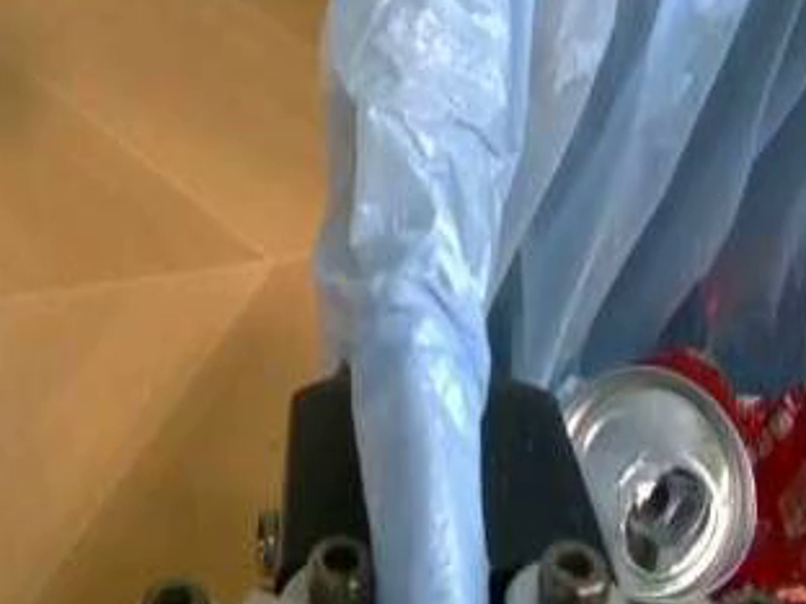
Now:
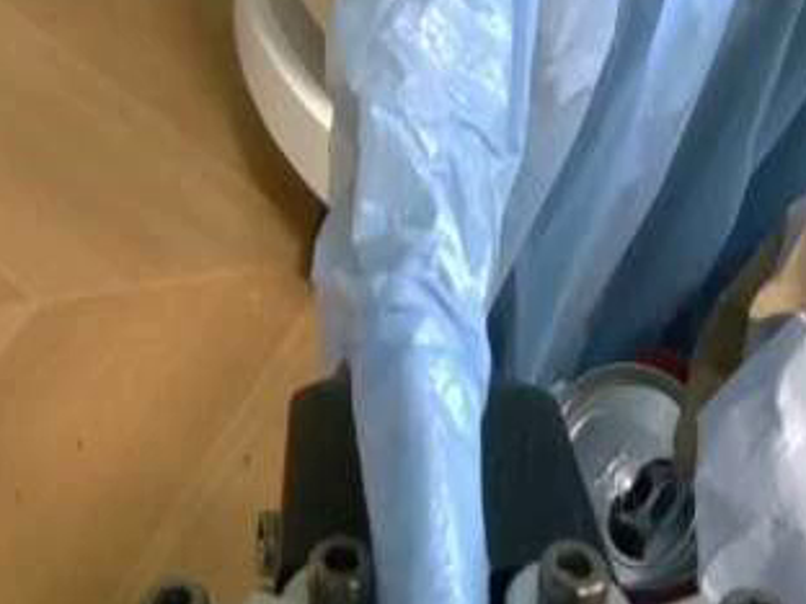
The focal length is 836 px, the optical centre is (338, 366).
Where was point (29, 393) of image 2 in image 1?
[272, 348]
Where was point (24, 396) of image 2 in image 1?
[267, 350]
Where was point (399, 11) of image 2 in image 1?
moved
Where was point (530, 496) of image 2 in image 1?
on the gripper
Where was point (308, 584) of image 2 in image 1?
on the gripper
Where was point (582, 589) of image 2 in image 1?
on the gripper
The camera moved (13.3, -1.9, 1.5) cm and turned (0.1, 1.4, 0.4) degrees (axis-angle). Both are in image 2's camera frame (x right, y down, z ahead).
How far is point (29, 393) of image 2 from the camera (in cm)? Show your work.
Match in image 1: (272, 348)
Lens distortion: small
Without the rotation = (272, 348) rotated by (-0.1, -1.4, -0.4) degrees = (251, 350)
Disparity in x = 251 - 29 = 222 px
Pixels from centre = 251 - 338 = -87 px
Depth = (focal length × move right - pixels from centre × move ahead) / disparity = (836 × 13.3 - (-87) × 1.5) / 222 = (11118.8 - (-130.5)) / 222 = 11249.3 / 222 = 50.7 cm
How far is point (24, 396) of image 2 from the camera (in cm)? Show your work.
Match in image 1: (267, 350)
Lens distortion: small
Without the rotation = (267, 350) rotated by (-0.1, -1.4, -0.4) degrees = (246, 352)
Disparity in x = 246 - 24 = 222 px
Pixels from centre = 246 - 338 = -92 px
Depth = (focal length × move right - pixels from centre × move ahead) / disparity = (836 × 13.3 - (-92) × 1.5) / 222 = (11118.8 - (-138)) / 222 = 11256.8 / 222 = 50.7 cm
